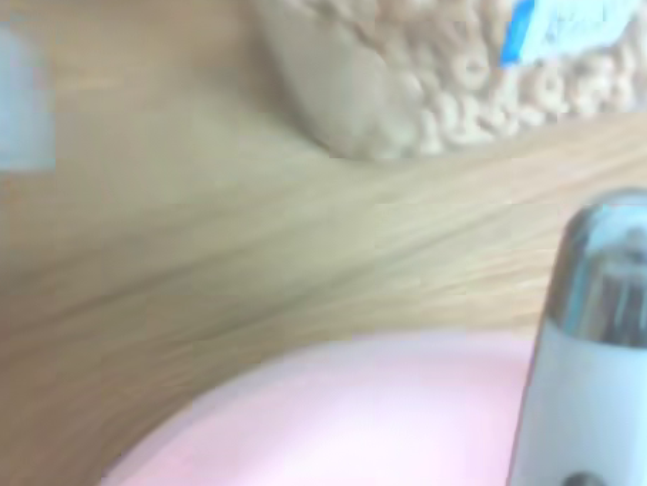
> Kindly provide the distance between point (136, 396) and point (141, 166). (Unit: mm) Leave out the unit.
75
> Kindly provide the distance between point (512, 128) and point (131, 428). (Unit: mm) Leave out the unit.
144
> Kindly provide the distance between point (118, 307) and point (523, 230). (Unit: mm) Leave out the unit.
127
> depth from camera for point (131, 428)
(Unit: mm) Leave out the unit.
253
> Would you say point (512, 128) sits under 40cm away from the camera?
Yes
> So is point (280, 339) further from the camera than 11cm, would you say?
Yes
